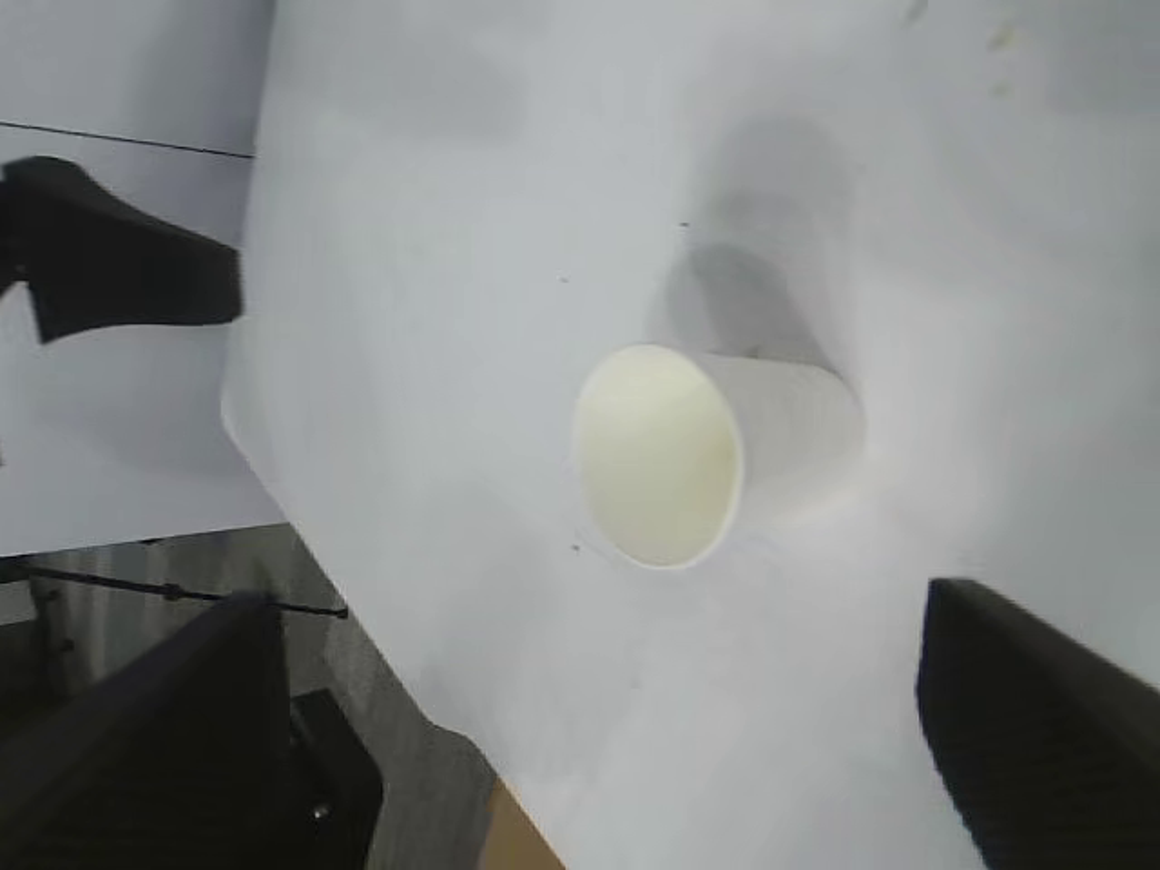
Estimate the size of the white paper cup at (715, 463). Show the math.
Physical size ≈ 9.4 cm
Opposite edges: (574, 445), (849, 481)
Size in the image = √((849 - 574)² + (481 - 445)²) = 277 px
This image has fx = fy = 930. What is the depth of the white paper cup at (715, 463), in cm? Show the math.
Distance = focal length × physical size / size in the image = 930 × 9.4 / 277 = 31.6 cm
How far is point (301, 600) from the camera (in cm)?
261.0
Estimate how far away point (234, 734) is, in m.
0.104
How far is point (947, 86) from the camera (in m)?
0.292
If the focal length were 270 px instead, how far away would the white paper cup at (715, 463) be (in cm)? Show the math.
Distance = focal length × physical size / size in the image = 270 × 9.4 / 277 = 9.2 cm
